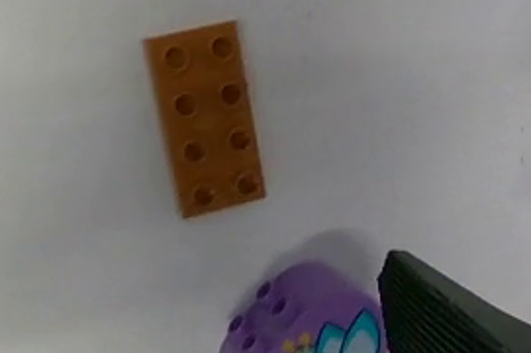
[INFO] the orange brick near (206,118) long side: 6.2 centimeters
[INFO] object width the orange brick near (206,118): 3.1 centimeters
